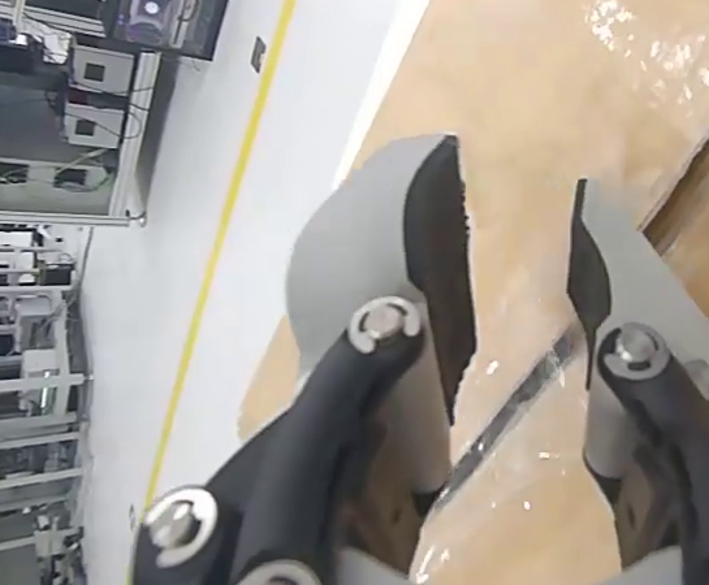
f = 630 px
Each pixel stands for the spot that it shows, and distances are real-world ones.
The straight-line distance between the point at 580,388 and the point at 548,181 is 54 mm.
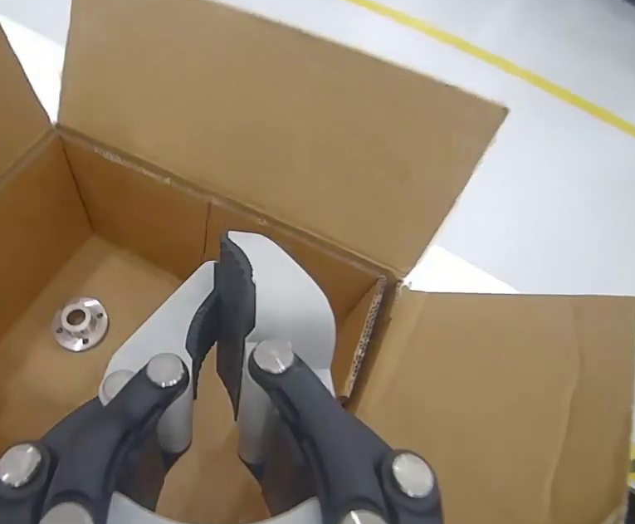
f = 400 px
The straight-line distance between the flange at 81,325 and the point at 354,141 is 295 mm.
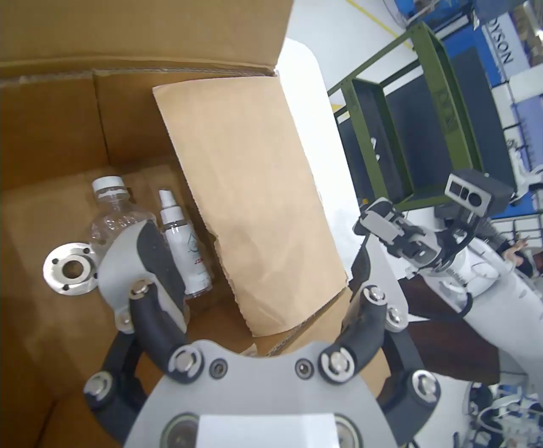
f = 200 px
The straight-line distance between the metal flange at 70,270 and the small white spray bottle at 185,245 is 119 mm.
